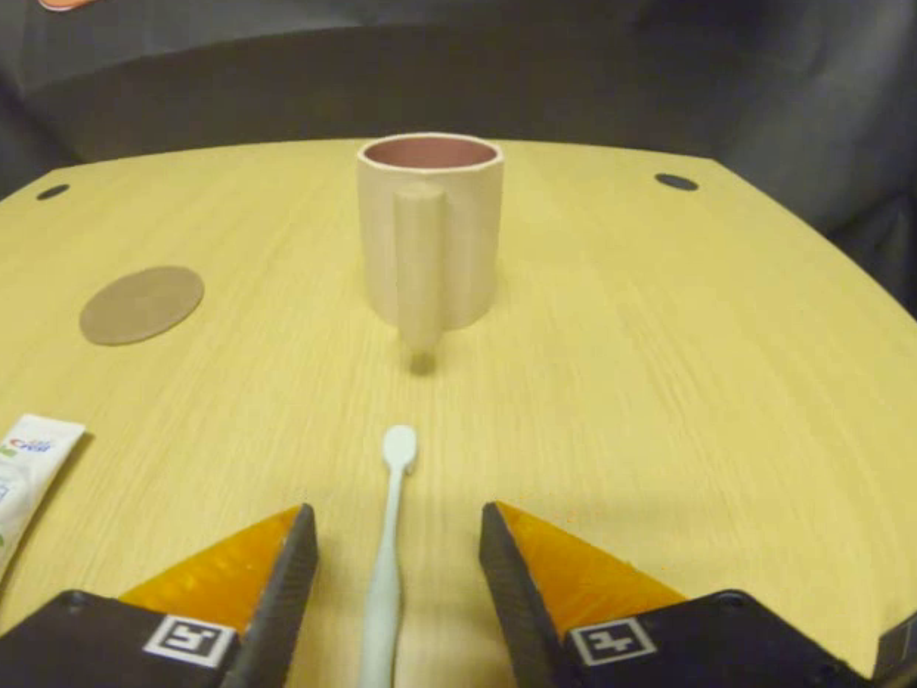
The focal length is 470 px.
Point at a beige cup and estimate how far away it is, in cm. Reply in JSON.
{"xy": [431, 174], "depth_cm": 20.3}
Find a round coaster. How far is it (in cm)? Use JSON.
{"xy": [142, 303], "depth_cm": 28.4}
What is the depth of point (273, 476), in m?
0.180
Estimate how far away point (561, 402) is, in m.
0.213
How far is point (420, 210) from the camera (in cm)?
18.2
